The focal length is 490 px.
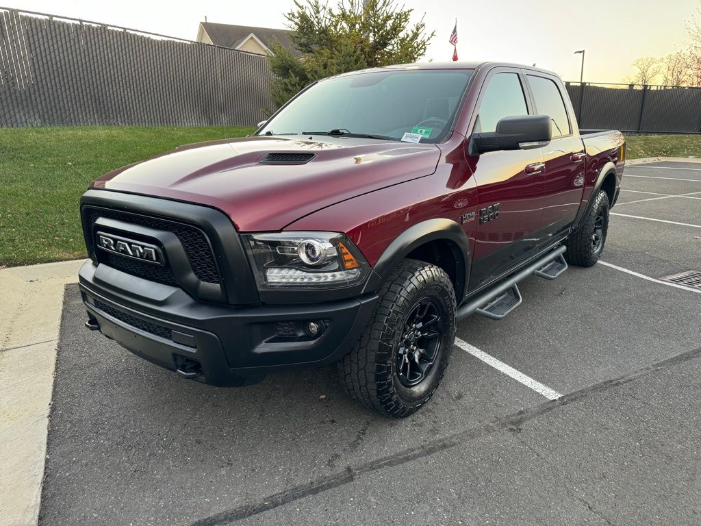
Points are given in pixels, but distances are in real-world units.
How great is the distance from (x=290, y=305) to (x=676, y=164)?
19093mm

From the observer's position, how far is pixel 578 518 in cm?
202

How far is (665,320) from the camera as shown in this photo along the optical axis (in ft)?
13.2

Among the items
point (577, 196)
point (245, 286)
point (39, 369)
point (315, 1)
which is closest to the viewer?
point (245, 286)

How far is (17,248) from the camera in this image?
5.37 m

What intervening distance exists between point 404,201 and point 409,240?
19cm

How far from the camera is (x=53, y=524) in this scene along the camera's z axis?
2.01m

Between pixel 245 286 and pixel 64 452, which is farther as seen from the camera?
pixel 64 452

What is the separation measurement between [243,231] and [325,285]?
15.9 inches

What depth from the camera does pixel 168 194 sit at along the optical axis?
6.98 feet

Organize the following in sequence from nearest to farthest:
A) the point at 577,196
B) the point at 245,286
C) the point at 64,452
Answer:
the point at 245,286 → the point at 64,452 → the point at 577,196

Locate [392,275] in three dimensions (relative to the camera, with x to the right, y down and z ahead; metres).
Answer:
(0.21, 0.06, 2.41)

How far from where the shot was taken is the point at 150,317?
2.16 metres

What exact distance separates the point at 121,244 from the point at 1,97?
11.9 meters

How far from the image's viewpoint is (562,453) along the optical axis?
2.40 m

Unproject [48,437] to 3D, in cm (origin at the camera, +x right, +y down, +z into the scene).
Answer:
(-157, 91, 254)

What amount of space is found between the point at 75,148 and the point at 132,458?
30.8 ft

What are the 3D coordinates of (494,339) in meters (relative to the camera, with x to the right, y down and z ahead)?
(1.10, 0.58, 3.72)

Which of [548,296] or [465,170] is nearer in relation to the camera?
[465,170]

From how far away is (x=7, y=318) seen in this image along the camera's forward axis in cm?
390

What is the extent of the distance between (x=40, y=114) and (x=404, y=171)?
12.7m

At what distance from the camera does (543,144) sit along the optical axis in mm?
3633

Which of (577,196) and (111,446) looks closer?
(111,446)
